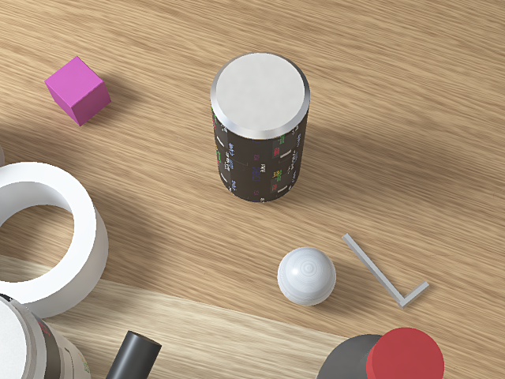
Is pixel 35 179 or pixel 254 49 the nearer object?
pixel 35 179

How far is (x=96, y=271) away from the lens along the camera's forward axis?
54.1cm

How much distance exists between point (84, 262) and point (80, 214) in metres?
0.036

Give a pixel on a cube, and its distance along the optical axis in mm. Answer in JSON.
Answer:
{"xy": [78, 91], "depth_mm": 579}

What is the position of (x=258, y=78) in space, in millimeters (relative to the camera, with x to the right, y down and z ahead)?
(4, -73, 481)

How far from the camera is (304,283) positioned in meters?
0.513

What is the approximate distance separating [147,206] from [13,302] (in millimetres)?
178

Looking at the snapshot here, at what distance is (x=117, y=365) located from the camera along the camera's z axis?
16.22 inches

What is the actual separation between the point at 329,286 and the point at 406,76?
0.208m

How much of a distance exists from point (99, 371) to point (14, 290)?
86 mm

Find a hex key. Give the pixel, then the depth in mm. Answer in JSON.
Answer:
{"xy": [383, 278], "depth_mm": 550}

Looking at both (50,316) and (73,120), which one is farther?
(73,120)

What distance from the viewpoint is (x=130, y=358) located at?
16.17 inches

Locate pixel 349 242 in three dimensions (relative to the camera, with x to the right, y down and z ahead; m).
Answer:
(0.074, 0.041, 0.561)

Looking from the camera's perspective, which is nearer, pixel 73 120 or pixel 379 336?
pixel 379 336

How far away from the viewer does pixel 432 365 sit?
30.3 cm

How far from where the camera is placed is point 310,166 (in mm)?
591

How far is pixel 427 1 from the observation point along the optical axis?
0.651 meters

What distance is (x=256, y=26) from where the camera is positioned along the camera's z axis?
64.1cm
